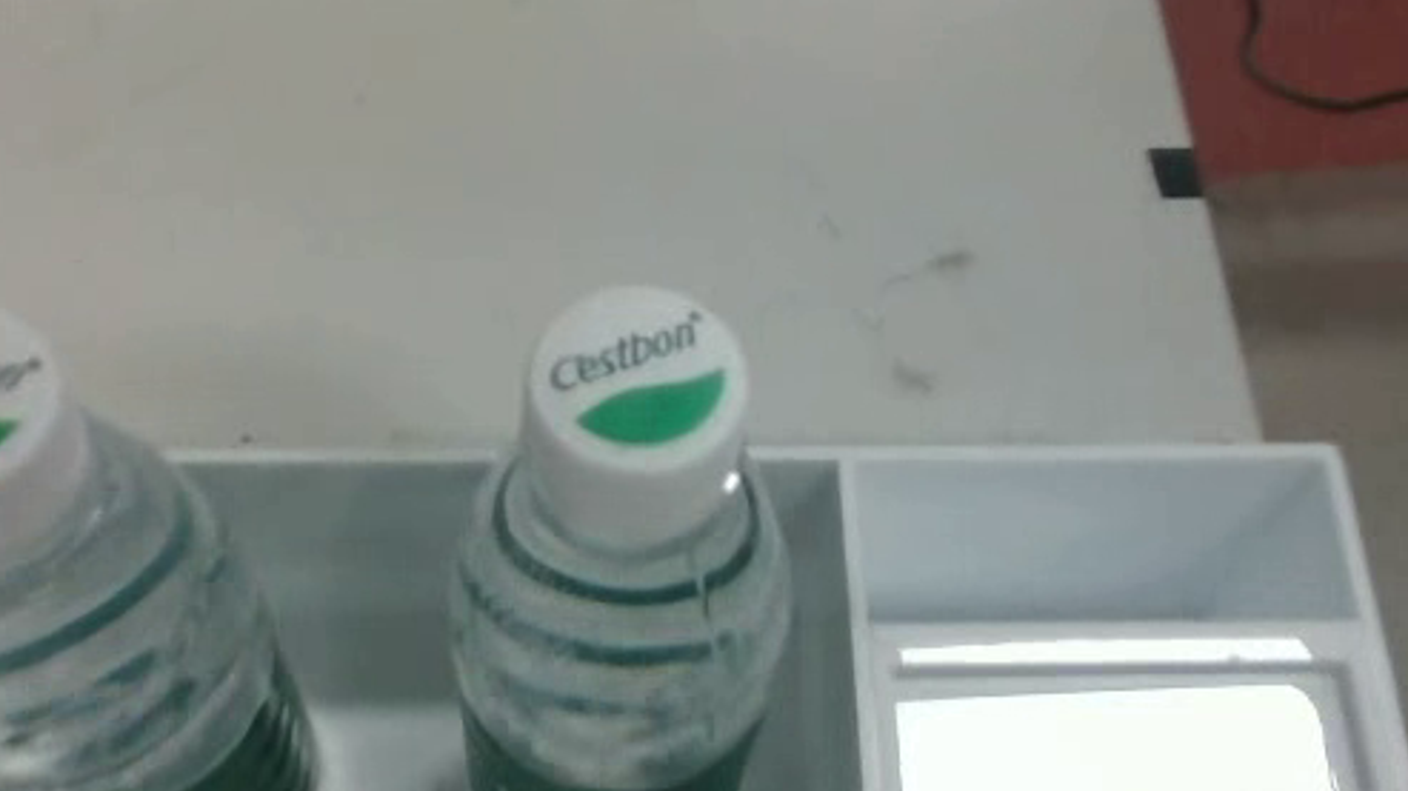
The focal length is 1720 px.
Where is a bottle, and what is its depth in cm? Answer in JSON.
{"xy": [624, 578], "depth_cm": 26.3}
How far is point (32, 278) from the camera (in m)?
0.46
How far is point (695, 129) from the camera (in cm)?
49.2
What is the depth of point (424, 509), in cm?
37.4
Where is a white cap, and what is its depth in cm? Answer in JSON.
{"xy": [635, 392], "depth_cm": 23.8}
